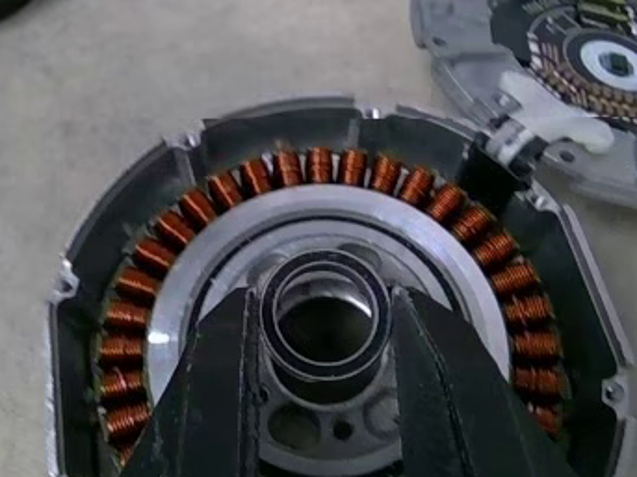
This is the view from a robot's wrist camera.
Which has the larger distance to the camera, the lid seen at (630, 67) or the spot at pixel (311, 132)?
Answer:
The lid seen at (630, 67)
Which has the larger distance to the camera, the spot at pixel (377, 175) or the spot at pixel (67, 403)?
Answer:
The spot at pixel (377, 175)
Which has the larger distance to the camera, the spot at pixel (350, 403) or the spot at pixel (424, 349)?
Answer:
The spot at pixel (350, 403)
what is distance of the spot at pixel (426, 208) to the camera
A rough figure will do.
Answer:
0.13 meters
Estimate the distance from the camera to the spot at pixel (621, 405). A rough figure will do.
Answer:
0.11 meters
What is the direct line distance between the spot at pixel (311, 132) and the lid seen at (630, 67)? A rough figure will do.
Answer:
0.07 meters
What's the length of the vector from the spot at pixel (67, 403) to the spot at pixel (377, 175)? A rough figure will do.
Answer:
0.06 meters
